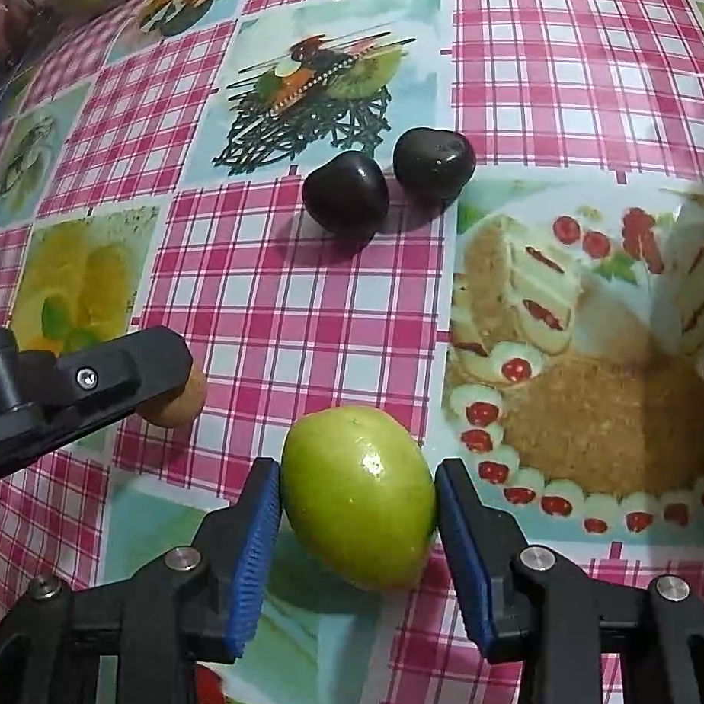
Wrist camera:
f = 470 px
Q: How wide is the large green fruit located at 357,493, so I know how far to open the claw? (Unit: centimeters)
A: 3.7 cm
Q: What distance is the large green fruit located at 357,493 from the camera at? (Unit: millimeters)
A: 102 mm
